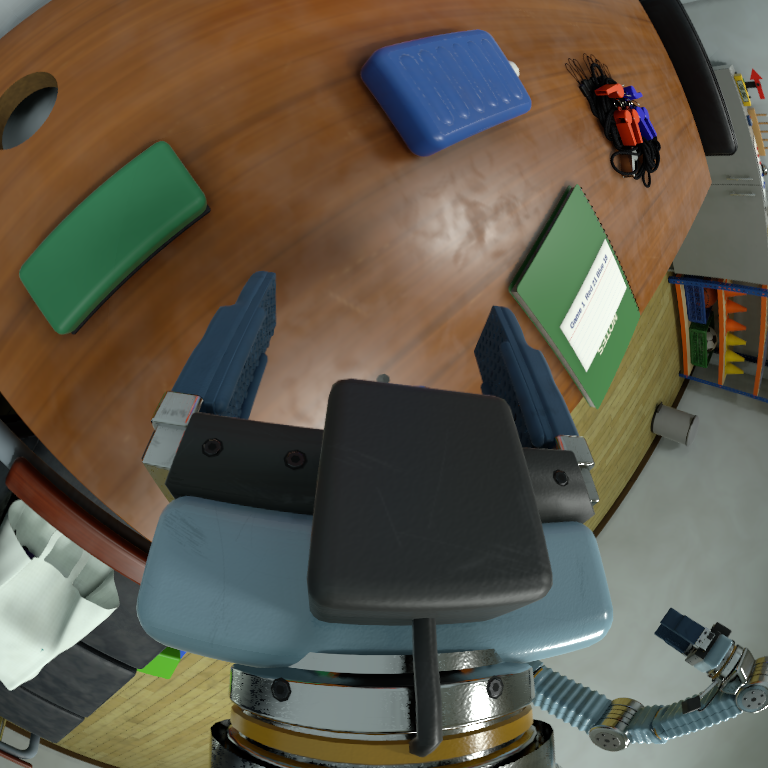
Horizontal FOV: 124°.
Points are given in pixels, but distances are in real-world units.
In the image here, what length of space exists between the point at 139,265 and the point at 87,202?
0.049m

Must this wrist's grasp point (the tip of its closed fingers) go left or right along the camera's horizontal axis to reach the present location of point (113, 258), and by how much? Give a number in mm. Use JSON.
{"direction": "left", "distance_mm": 135}

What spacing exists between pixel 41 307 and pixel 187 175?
4.12 inches

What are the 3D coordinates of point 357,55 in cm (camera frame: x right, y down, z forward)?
(-1.9, -23.4, 17.6)

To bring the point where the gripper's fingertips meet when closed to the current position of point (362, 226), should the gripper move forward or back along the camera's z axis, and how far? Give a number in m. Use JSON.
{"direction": "forward", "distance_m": 0.059}

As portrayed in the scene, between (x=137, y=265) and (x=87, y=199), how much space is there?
0.160 feet

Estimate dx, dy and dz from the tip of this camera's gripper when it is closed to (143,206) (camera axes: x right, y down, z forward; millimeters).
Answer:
(-120, -58, -21)

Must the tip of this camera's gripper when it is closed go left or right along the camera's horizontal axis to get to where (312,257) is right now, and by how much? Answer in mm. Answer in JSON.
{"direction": "left", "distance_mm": 43}

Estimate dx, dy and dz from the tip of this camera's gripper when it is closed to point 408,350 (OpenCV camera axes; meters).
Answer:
(0.018, 0.008, 0.096)

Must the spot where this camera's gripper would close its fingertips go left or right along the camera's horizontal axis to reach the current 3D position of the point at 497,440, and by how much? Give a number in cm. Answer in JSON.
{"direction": "right", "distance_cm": 1.8}

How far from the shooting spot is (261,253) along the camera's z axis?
0.631 feet

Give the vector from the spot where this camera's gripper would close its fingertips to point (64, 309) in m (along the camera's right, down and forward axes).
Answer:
(-0.163, -0.007, -0.028)

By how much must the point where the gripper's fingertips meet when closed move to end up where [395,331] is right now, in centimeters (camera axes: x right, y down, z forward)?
(0.9, -0.5, 8.8)

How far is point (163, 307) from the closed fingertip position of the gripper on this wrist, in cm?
12.9

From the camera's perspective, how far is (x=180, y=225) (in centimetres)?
15.1

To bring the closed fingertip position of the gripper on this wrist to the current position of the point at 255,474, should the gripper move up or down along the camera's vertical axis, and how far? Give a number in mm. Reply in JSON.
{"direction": "down", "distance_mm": 49}

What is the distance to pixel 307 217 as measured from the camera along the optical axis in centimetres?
19.8

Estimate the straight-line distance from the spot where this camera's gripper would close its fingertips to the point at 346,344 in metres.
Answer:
0.079

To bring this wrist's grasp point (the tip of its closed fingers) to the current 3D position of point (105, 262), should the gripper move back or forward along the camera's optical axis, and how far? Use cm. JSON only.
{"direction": "back", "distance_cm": 2.2}

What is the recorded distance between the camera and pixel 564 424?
0.338 ft
